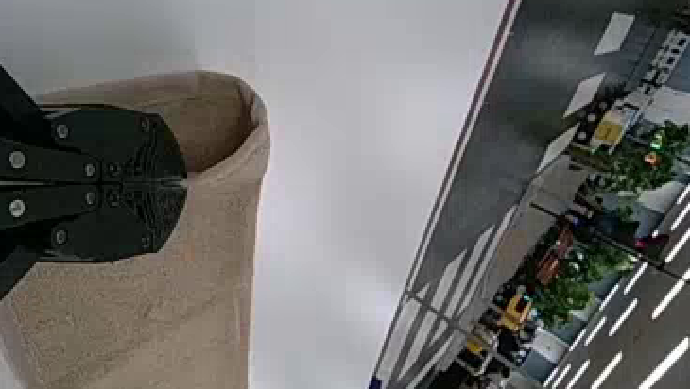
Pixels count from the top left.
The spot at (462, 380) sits 913.9 cm from the camera.
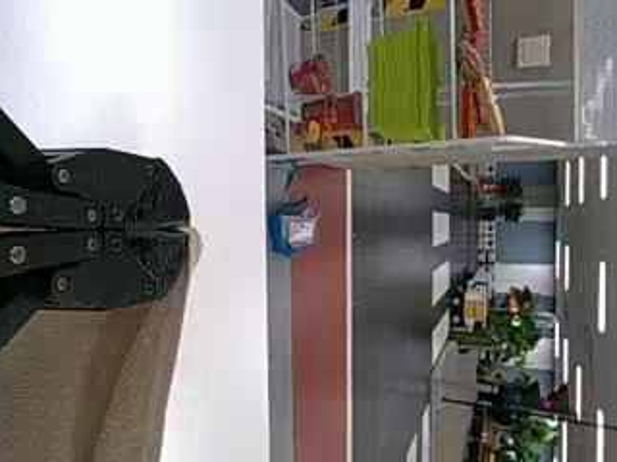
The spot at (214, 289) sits 41.7 cm from the camera.
